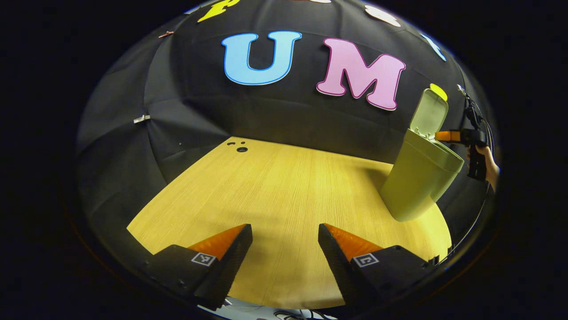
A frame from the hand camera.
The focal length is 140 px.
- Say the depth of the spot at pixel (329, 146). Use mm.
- 634 mm.
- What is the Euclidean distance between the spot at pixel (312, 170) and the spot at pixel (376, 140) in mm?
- 354 mm.
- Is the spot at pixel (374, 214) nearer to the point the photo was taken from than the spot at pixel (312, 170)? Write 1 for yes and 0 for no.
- 1
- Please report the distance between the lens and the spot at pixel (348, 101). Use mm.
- 471 mm.
